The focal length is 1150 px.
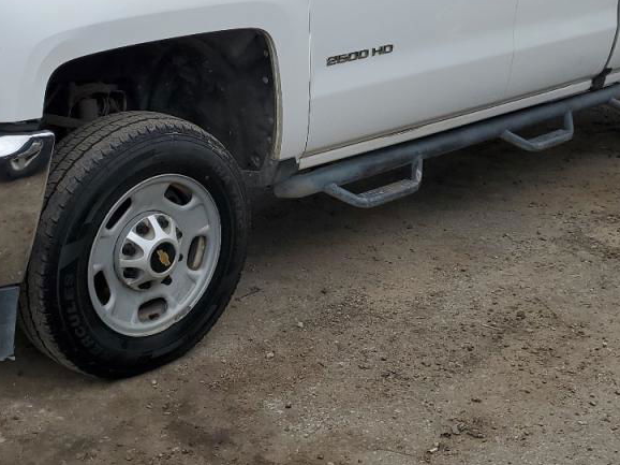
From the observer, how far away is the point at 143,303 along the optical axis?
11.9 ft

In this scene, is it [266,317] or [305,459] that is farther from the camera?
[266,317]

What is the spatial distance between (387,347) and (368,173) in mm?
719

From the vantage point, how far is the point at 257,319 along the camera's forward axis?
4.19 m

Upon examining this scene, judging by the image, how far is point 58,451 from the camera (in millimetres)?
3246

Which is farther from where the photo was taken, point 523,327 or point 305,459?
point 523,327

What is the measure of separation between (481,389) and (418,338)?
404 mm

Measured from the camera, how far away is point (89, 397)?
11.7ft

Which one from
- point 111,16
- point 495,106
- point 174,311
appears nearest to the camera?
point 111,16

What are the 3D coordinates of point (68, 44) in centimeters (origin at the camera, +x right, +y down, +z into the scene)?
(-66, -51, 307)

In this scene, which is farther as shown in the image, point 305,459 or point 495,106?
point 495,106

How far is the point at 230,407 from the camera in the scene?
3.55 meters

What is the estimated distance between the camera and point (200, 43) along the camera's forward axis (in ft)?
12.0

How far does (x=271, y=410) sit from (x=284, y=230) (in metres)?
1.66

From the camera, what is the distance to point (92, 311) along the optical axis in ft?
11.2

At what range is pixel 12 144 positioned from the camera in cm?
298

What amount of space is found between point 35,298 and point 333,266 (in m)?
1.71

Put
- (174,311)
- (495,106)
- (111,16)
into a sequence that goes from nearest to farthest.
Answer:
(111,16)
(174,311)
(495,106)

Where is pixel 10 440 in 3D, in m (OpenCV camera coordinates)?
(-0.86, 0.60, 3.29)

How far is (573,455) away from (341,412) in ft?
2.24

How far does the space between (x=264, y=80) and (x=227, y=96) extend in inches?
7.5

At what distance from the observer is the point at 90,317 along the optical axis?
3405 mm

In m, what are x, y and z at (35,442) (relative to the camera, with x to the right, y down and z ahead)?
(-0.79, 0.60, 3.29)
